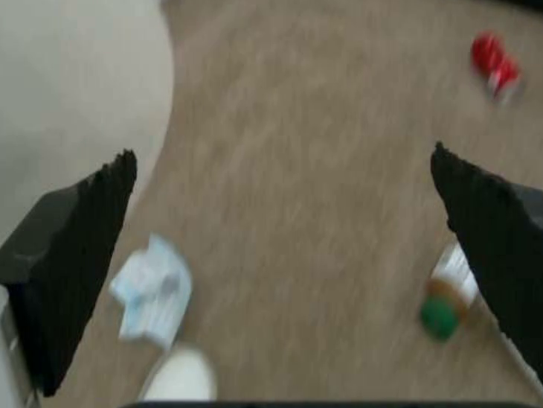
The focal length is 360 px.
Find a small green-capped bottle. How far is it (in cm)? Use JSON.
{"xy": [449, 295], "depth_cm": 44.9}
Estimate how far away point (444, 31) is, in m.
0.863
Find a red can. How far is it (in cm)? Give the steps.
Location: (494, 65)
Edge pixels: (475, 38), (511, 89)
Size in pixels = √((511 - 475)² + (89 - 38)²) = 62 px
Real size ≈ 12.0 cm
Distance = focal length × real size / size in pixels = 360 × 12.0 / 62 = 69.7 cm
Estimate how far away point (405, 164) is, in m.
0.636
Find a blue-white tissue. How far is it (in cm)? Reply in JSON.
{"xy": [152, 292], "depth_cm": 50.8}
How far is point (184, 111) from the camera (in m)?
0.733
